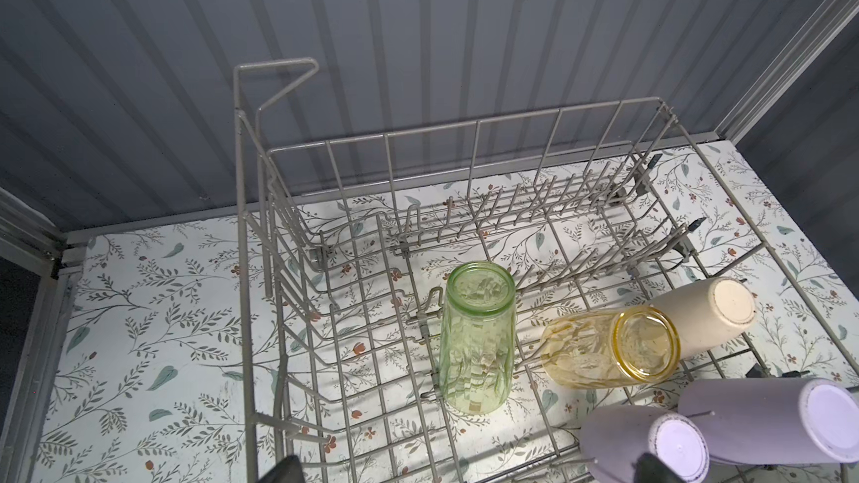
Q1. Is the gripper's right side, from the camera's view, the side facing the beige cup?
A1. yes

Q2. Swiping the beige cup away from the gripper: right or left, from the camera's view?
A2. right

